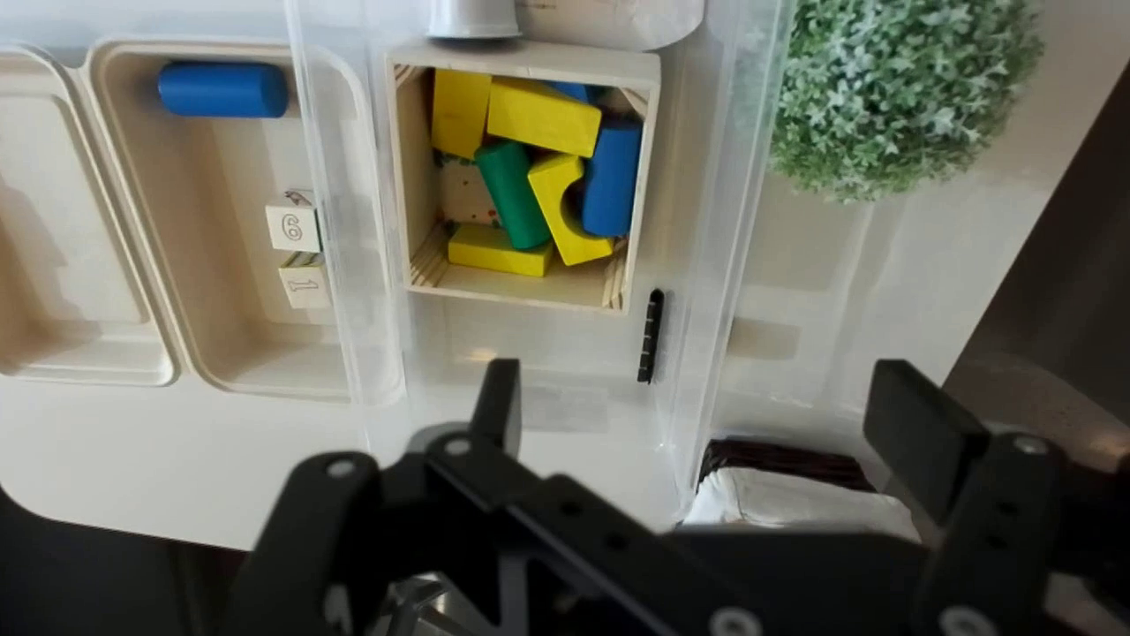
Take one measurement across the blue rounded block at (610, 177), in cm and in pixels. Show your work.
True span ≈ 6.6 cm
Endpoints: (602, 236), (619, 118)
Span in the image = √((619 - 602)² + (236 - 118)²) = 119 px
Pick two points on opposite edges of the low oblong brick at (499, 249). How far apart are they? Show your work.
True span ≈ 6.3 cm
Endpoints: (449, 242), (551, 258)
Span in the image = √((551 - 449)² + (258 - 242)²) = 103 px
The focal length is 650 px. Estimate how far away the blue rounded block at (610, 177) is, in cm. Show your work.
Distance = focal length × true span / span in the image = 650 × 6.6 / 119 = 36.1 cm
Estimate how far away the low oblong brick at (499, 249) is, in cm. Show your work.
Distance = focal length × true span / span in the image = 650 × 6.3 / 103 = 39.8 cm
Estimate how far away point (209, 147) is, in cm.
40.9
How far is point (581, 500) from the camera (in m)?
0.094
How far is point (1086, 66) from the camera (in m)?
0.347
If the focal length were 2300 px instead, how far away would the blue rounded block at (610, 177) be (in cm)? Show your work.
Distance = focal length × true span / span in the image = 2300 × 6.6 / 119 = 127.6 cm
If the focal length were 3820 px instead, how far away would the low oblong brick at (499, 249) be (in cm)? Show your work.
Distance = focal length × true span / span in the image = 3820 × 6.3 / 103 = 233.7 cm
